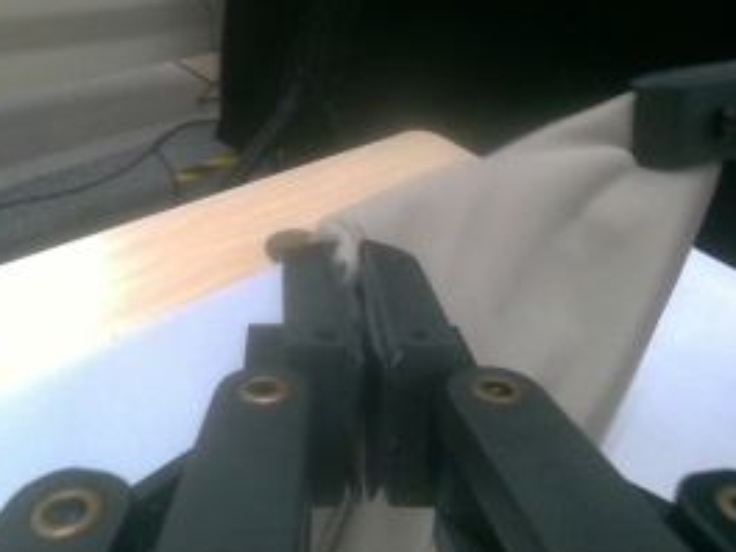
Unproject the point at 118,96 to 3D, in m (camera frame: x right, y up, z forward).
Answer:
(-0.818, 0.592, 1.871)

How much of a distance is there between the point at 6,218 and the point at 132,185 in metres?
0.328

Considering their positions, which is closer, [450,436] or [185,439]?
[450,436]

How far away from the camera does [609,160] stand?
6.94 inches

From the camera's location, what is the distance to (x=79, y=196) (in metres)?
1.428

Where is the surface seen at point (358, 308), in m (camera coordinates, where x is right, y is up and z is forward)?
(-0.002, -0.005, 0.094)

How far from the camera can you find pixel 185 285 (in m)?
0.359

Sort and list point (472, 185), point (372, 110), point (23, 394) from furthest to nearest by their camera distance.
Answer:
point (372, 110), point (23, 394), point (472, 185)

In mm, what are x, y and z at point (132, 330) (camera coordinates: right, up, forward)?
(-119, -28, 293)

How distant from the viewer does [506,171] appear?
175mm

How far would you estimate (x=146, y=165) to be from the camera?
5.290 feet

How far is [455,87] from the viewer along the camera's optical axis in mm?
1231

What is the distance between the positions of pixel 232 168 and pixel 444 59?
62.9cm

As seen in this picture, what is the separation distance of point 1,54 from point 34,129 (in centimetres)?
44.6

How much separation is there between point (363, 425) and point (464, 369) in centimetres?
1.9

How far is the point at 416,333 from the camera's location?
0.264 feet

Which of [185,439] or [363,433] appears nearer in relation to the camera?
[363,433]

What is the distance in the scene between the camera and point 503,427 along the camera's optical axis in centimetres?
6.6

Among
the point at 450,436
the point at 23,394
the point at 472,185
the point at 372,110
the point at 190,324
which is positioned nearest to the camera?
the point at 450,436

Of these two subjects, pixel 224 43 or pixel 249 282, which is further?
pixel 224 43

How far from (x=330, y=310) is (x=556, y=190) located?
107mm

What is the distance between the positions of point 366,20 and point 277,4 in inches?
8.94

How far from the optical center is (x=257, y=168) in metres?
1.553
